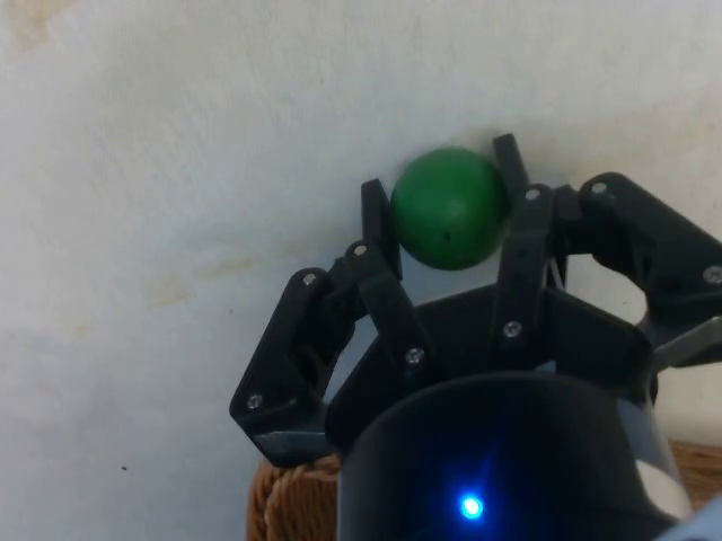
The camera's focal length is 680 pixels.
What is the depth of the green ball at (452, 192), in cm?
23.2
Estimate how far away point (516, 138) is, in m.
0.250
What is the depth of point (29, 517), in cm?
40.2
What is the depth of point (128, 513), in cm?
38.8
